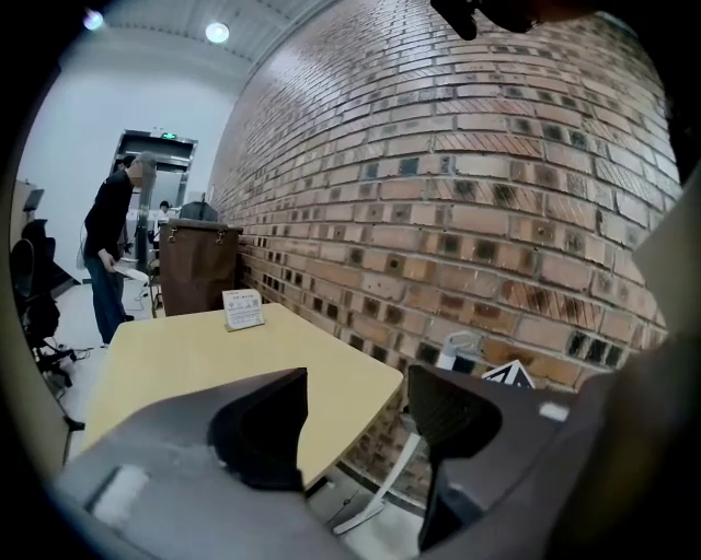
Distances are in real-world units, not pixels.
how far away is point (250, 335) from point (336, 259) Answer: The distance is about 0.331 m.
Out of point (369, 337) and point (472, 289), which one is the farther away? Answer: It would be point (369, 337).
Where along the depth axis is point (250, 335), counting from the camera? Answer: Its depth is about 0.408 m.
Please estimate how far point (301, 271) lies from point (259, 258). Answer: Estimated: 0.396 m.
